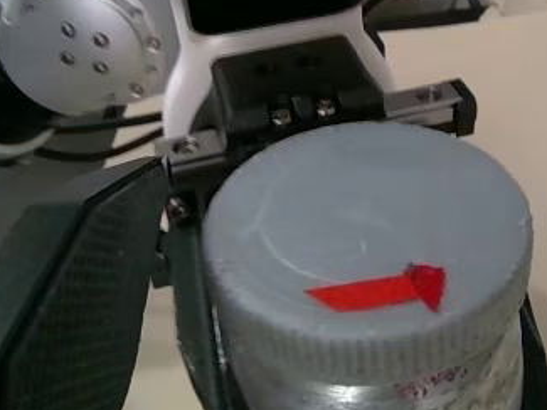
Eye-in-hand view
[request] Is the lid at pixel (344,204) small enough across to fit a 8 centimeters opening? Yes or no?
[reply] Yes
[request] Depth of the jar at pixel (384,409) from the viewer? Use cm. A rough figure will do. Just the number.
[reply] 8
